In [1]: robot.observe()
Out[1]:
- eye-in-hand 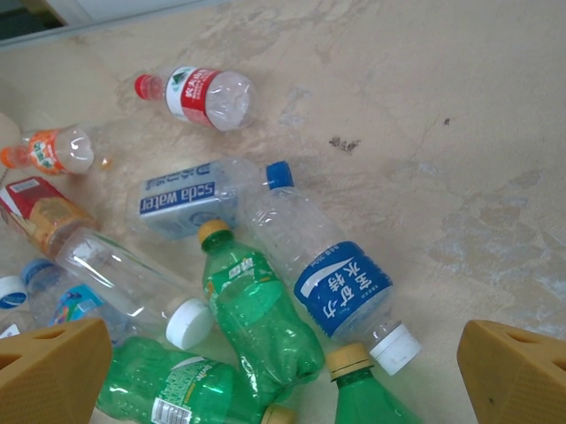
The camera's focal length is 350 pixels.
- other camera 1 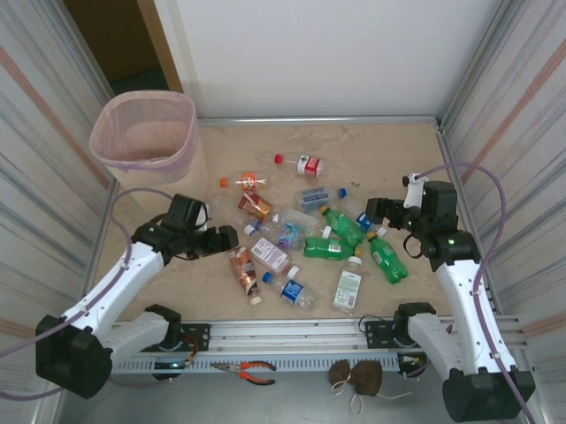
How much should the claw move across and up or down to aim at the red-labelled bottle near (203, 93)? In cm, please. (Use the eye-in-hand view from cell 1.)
left by 8.3 centimeters and up by 2.0 centimeters
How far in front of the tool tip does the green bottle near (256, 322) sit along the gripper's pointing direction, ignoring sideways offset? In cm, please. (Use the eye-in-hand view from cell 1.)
12.0 centimeters
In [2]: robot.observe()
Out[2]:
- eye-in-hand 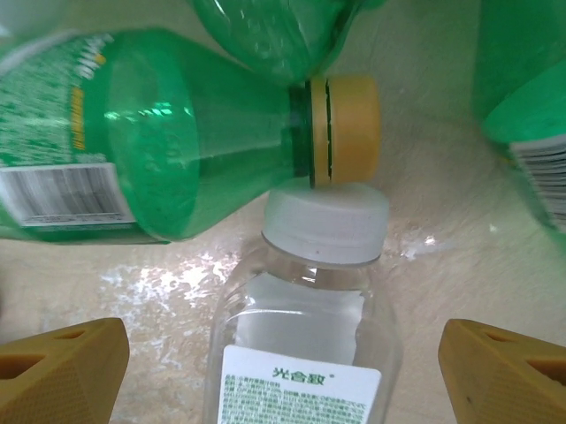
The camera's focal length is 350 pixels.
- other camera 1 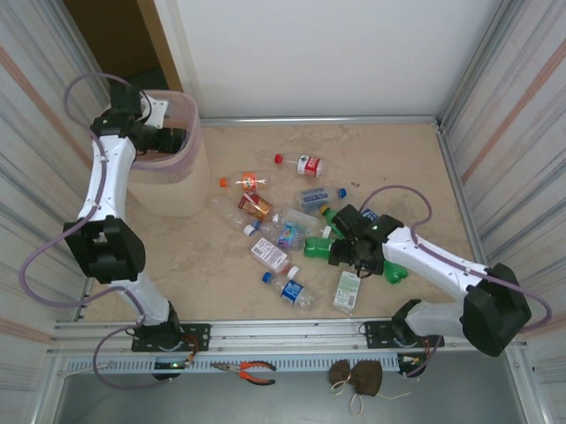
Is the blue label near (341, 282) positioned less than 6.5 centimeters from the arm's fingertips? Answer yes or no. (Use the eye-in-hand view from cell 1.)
no
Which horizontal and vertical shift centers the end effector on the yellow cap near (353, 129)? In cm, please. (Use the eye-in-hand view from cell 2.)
right by 1.8 centimeters and up by 5.1 centimeters
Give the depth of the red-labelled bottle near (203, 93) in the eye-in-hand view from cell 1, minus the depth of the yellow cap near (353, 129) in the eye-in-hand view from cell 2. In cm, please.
26.4 centimeters
